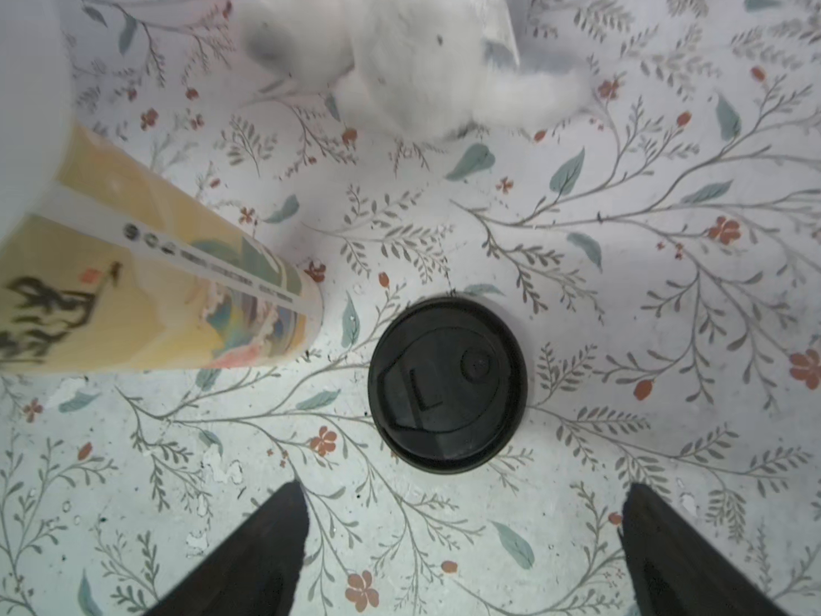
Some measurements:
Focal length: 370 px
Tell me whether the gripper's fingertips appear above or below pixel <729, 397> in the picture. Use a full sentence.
The gripper's fingertips appear below pixel <729, 397> in the picture.
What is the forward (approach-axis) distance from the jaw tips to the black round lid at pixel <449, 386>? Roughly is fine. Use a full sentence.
The along-axis distance from the fingertips to the black round lid at pixel <449, 386> works out to 4 in.
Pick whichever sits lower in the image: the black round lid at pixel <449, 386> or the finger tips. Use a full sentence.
The finger tips are lower in the image.
